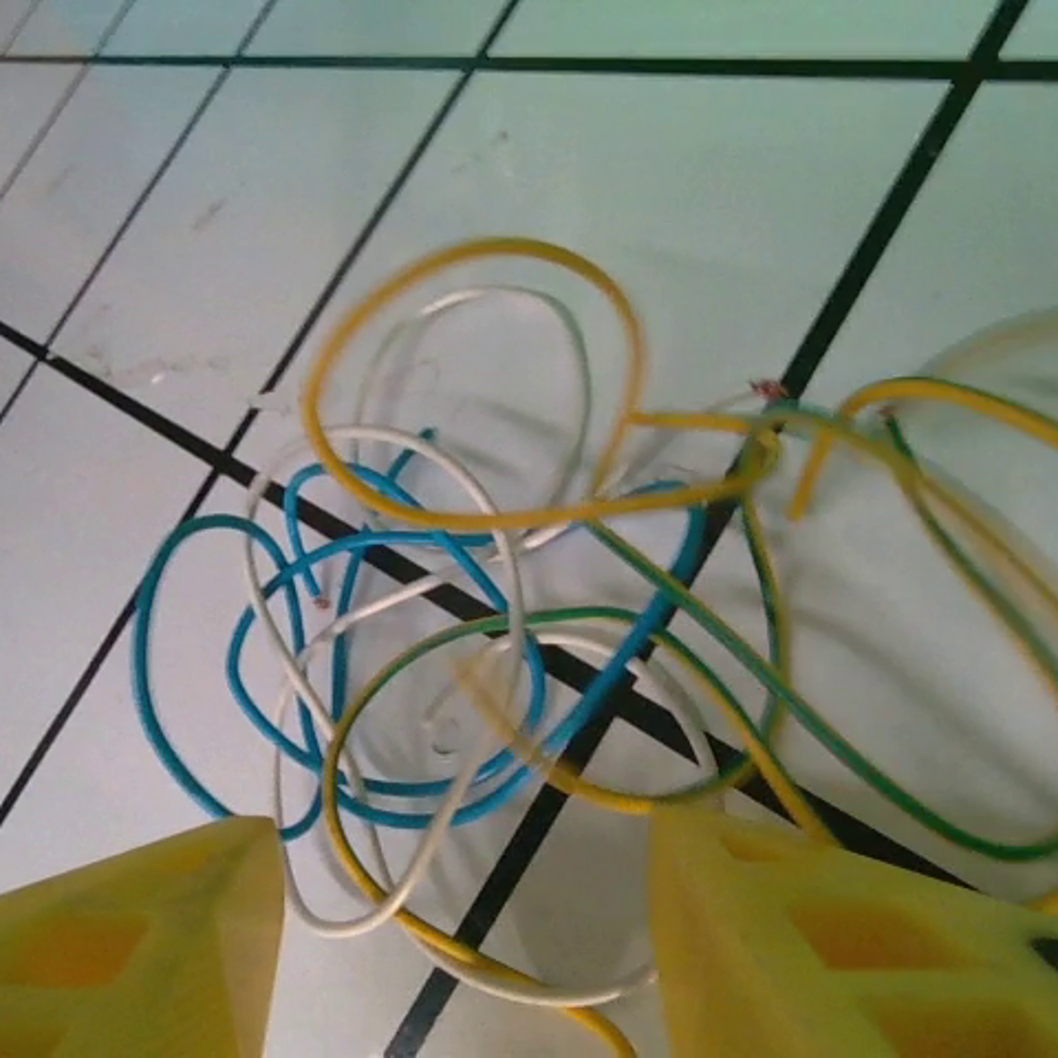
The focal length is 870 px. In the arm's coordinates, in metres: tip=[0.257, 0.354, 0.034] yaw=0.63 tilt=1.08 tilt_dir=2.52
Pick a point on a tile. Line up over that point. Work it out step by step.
Tile: at (38, 247)
Spot straight below the gripper: (545, 884)
Error right in the image ~ -0.155 m
Error up in the image ~ 0.201 m
Image right, in the arm's axes = (cos(yaw), sin(yaw)) = (cos(0.63), sin(0.63)) = (0.808, 0.589)
Image up, in the arm's axes = (-sin(yaw), cos(yaw)) = (-0.589, 0.808)
Move = error right * image right + error up * image up = -0.155 * (0.808, 0.589) + 0.201 * (-0.589, 0.808) = (-0.244, 0.071) m
New position = tip + move = (0.257, 0.354) + (-0.244, 0.071) = (0.013, 0.425) m
Length of the move = sqrt((-0.244)**2 + 0.071**2) = 0.254 m
Lined up already (within 0.02 m)? 0.254 >= 0.02, so no
